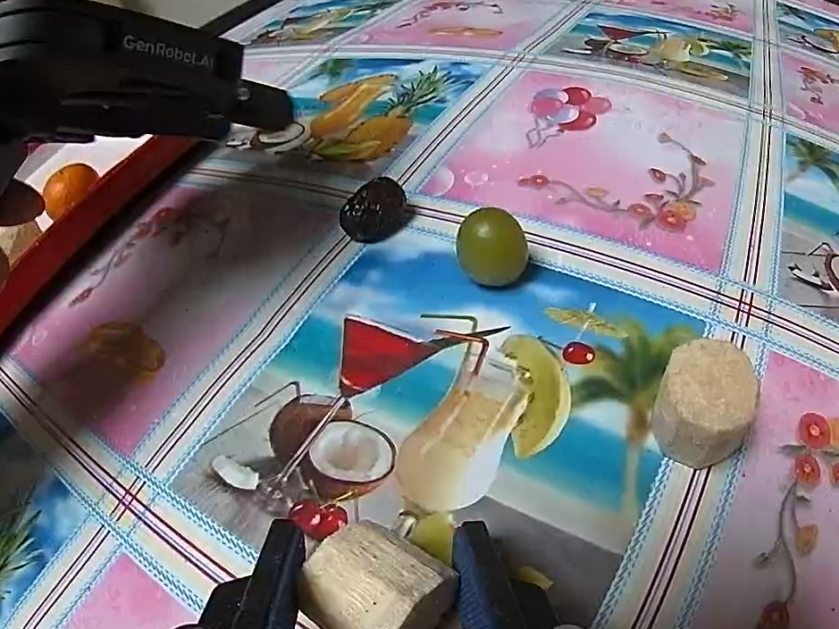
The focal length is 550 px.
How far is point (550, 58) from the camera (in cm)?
26.9
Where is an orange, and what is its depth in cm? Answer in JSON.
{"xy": [70, 181], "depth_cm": 25.2}
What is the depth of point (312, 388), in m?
0.172
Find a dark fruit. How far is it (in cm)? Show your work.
Location: (372, 213)
Opposite edges: (358, 189), (391, 235)
Size in pixels = √((391 - 358)² + (235 - 189)²) = 57 px
Real size ≈ 2.2 cm
Depth = focal length · real size / size in pixels = 550 · 2.2 / 57 = 21.2 cm
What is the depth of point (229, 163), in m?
0.271
